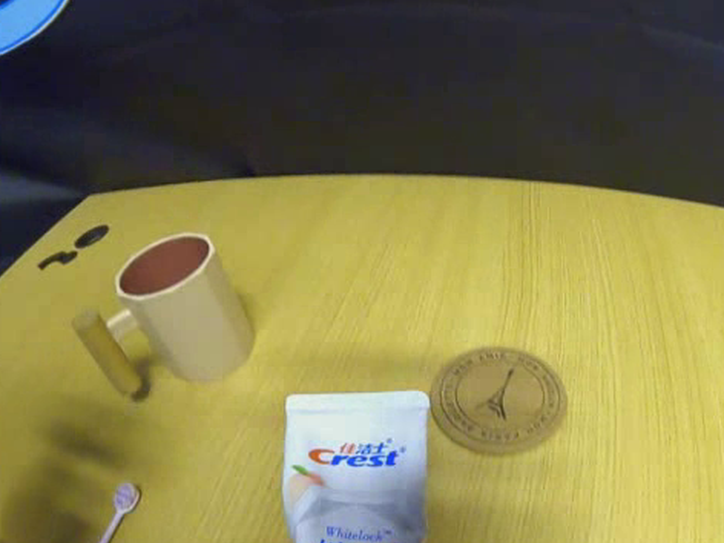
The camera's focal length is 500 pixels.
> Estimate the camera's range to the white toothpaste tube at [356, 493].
0.12 m.
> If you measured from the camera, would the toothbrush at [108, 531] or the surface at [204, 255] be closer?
The toothbrush at [108, 531].
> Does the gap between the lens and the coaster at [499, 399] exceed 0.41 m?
No.
